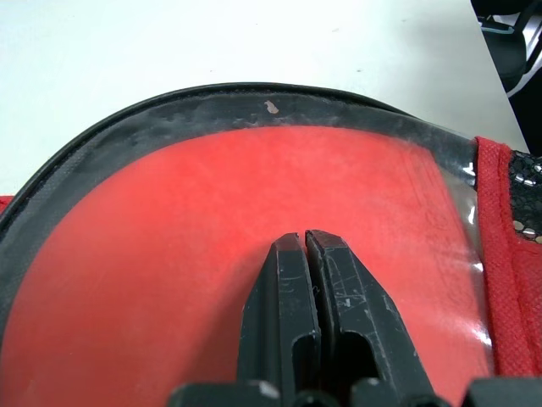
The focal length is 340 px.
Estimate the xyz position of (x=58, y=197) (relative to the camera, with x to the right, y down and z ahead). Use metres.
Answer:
(-0.074, -0.003, 0.116)

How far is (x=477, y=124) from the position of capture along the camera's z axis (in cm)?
17.3

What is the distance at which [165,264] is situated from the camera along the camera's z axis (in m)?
0.11

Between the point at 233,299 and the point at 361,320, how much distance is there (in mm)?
46

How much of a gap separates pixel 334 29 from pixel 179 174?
16.5 centimetres

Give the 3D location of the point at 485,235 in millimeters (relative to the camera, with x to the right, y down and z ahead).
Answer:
(75, 10, 116)

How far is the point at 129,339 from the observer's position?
0.307 ft

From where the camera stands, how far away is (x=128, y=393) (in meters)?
0.09

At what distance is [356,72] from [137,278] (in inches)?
6.50

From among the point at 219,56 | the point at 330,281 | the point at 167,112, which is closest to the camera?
the point at 330,281

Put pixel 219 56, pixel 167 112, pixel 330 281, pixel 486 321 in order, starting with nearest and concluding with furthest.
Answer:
pixel 330 281
pixel 486 321
pixel 167 112
pixel 219 56

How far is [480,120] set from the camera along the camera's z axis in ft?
0.57

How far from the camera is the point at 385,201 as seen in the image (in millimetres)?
127

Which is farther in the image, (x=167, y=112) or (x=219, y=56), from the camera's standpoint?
(x=219, y=56)

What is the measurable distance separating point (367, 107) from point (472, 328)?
0.09 m

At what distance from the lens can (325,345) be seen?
62mm

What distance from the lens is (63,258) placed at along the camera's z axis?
0.346 feet

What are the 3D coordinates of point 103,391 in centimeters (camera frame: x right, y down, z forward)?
(-4.3, 4.8, 8.5)

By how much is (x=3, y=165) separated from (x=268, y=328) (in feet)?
0.48

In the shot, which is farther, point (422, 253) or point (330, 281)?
point (422, 253)

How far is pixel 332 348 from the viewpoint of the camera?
6.1 centimetres

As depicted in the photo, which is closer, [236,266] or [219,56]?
[236,266]

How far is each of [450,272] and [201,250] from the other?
82 millimetres
